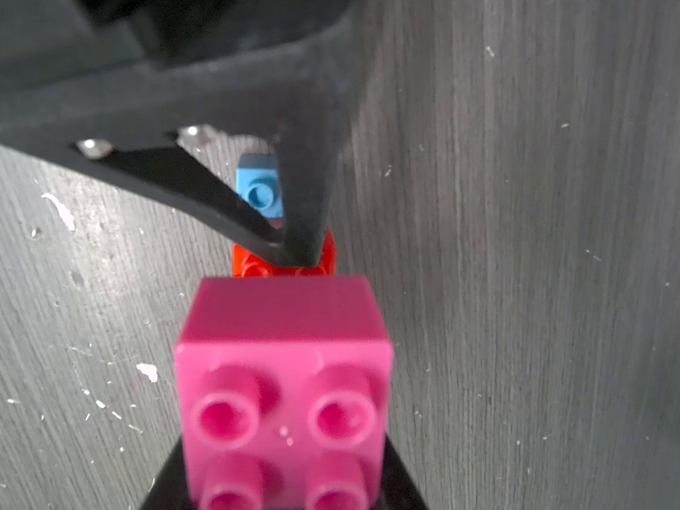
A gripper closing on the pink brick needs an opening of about 3.1 centimetres.
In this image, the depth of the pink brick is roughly 5.7 centimetres.
